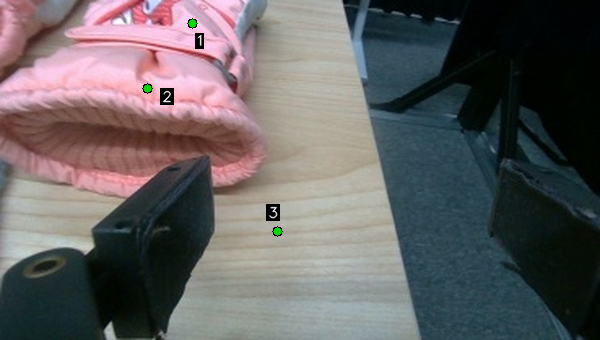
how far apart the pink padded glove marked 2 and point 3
The distance is about 7.3 centimetres.
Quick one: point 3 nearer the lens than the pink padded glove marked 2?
No
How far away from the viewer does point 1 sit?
It's 16.7 centimetres away.
